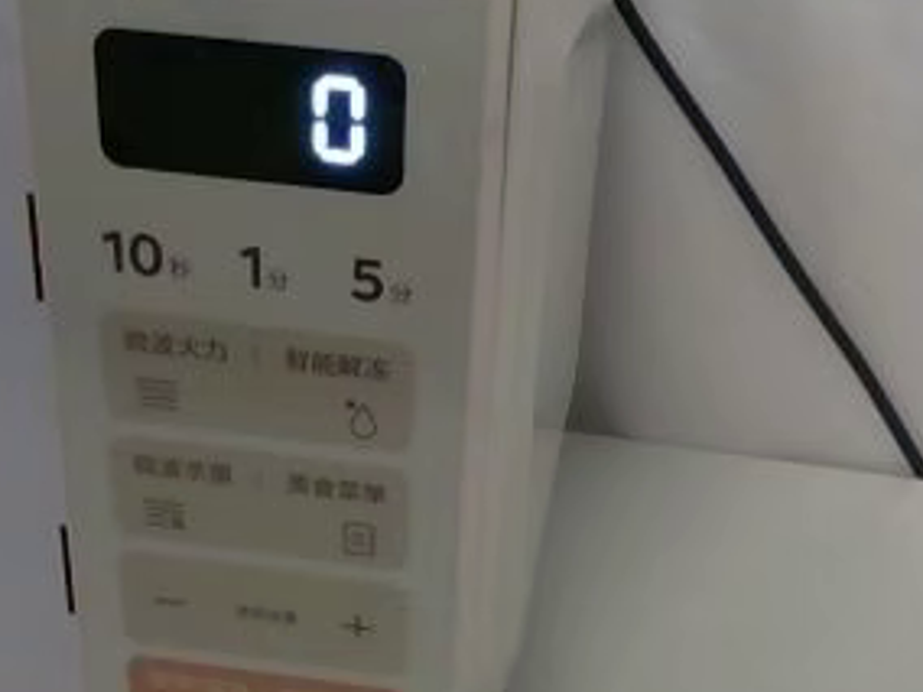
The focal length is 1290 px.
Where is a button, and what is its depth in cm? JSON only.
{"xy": [186, 602], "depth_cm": 26.3}
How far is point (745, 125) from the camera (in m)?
0.511
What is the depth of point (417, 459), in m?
0.243
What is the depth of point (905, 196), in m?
0.513
